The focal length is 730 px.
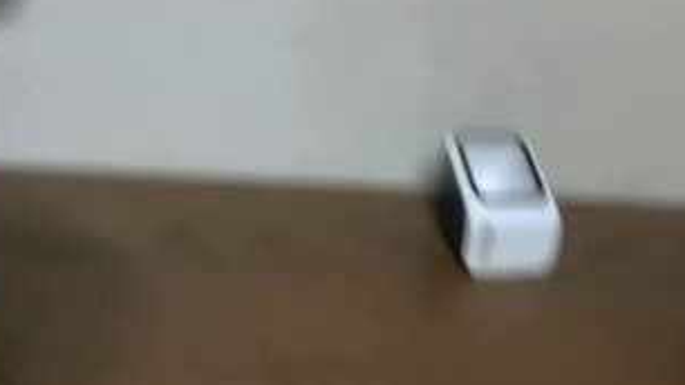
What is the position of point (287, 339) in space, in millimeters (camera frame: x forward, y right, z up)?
(540, -40, -109)

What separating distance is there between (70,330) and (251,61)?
287 mm

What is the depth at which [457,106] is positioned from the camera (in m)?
0.72

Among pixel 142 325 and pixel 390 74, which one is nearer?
pixel 142 325

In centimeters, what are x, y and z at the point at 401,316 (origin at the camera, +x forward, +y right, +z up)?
(57.6, 4.8, -10.0)

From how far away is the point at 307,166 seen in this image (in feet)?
2.41

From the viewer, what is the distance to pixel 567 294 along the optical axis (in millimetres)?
629

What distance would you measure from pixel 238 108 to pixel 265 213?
102 mm

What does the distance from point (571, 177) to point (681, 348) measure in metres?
0.25

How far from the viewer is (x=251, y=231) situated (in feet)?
2.16

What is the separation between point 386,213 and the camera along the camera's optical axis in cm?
71.3

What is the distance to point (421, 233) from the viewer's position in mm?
687

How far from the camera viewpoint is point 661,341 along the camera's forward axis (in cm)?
58.5

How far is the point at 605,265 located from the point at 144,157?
17.79 inches

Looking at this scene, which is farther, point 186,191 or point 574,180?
point 574,180

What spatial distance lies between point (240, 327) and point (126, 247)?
0.447 ft

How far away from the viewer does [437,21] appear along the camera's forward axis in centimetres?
67.7

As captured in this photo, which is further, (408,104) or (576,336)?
(408,104)

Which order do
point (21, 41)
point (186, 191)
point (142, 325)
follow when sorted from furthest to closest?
point (186, 191)
point (21, 41)
point (142, 325)

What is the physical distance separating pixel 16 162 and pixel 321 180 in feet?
0.93

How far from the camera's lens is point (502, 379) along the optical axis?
524 mm

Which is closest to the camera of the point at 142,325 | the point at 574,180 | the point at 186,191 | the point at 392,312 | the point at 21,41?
the point at 142,325

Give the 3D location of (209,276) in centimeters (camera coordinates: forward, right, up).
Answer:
(59.6, -10.6, -6.9)
